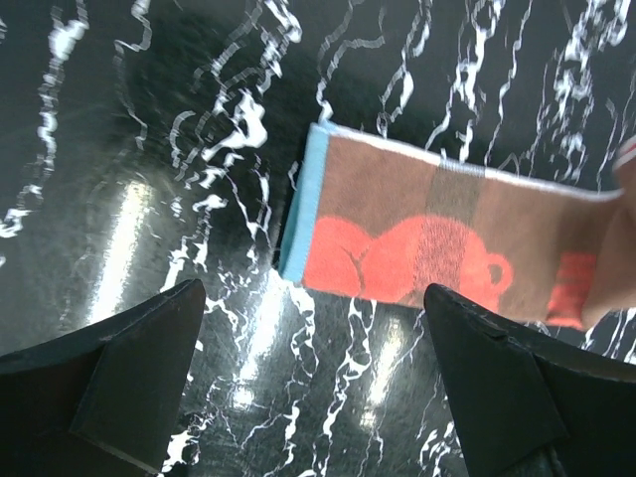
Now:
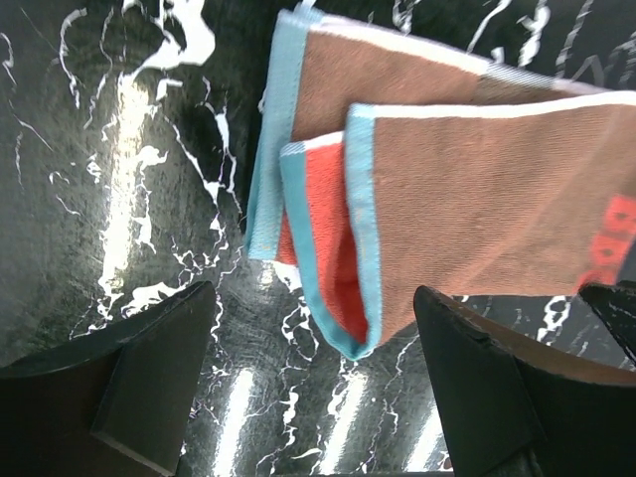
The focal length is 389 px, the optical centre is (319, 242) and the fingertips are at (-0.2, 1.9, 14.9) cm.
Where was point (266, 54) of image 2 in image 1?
[301, 145]
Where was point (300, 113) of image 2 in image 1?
[325, 183]
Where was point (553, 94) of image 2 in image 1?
[486, 177]
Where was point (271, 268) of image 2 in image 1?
[288, 292]
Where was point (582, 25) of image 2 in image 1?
[497, 138]
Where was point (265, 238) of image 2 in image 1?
[296, 264]
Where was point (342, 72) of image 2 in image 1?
[351, 159]
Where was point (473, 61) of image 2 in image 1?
[431, 156]
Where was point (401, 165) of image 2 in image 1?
[389, 219]
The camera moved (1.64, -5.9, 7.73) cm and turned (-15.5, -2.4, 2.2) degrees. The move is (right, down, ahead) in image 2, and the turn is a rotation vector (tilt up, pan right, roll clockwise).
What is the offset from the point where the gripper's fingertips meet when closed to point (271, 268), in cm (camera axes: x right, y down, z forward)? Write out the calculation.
Same point in image 1: (288, 292)
Lens distortion: small
Corrected for the turn = (288, 292) rotated by (15.5, 2.4, -2.2) degrees = (304, 187)
Shift in y = 187 − 268 = -81 px
Pixels from centre = 187 − 242 = -55 px
Depth = (focal length × move down − pixels from centre × move ahead) ÷ shift = (389 × (-5.9) − (-55) × 7.73) ÷ (-81) = (-2295.1 − (-425.15)) ÷ (-81) = -1869.95 ÷ (-81) = 23.1 cm
Right of the camera = (x − centre x) × depth ÷ focal length = (271 − 319) × 23.1 ÷ 389 = -2.9 cm
Down from the camera = (y − centre y) × depth ÷ focal length = (268 − 242) × 23.1 ÷ 389 = 1.5 cm
Offset = (right, down, depth) − fingertips = (-2.9, 1.5, 23.1) − (-0.2, 1.9, 14.9) = (-2.7, -0.4, 8.2) cm
Between the fingers? no
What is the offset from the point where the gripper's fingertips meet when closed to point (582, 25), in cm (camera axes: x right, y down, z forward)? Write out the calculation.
Same point in image 1: (497, 138)
Lens distortion: small
Corrected for the turn = (497, 138) rotated by (15.5, 2.4, -2.2) degrees = (534, 1)
Shift in x = 534 − 582 = -48 px
Pixels from centre = 534 − 319 = 215 px
Depth = (focal length × move right − pixels from centre × move ahead) ÷ shift = (389 × 1.64 − 215 × 7.73) ÷ (-48) = (637.96 − 1661.95) ÷ (-48) = -1023.99 ÷ (-48) = 21.3 cm
Right of the camera ≈ 14.7 cm
Down from the camera ≈ -12.1 cm
Offset = (right, down, depth) − fingertips = (14.7, -12.1, 21.3) − (-0.2, 1.9, 14.9) = (14.9, -14.0, 6.4) cm
Between the fingers? no
